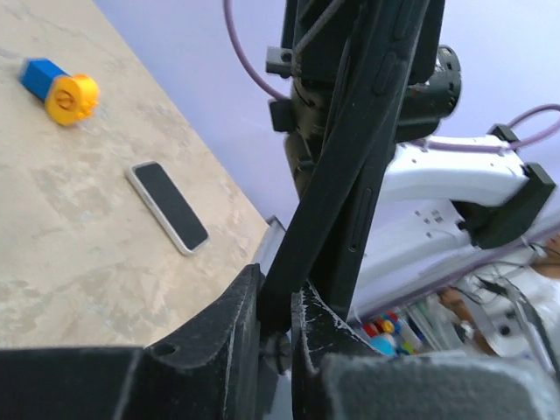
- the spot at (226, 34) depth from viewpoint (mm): 711
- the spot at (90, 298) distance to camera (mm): 395
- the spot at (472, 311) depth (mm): 826
